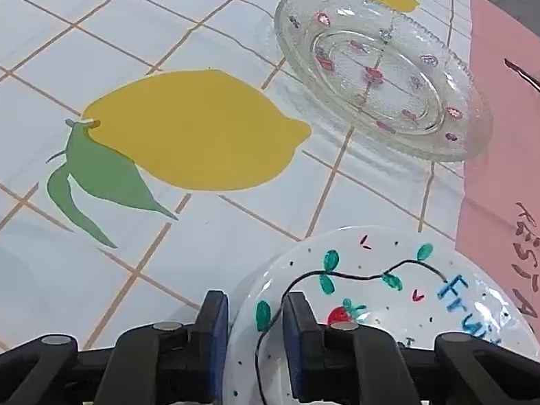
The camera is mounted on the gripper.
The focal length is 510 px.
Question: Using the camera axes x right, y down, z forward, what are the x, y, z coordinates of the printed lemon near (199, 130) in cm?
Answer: (-2.6, -2.3, 21.7)

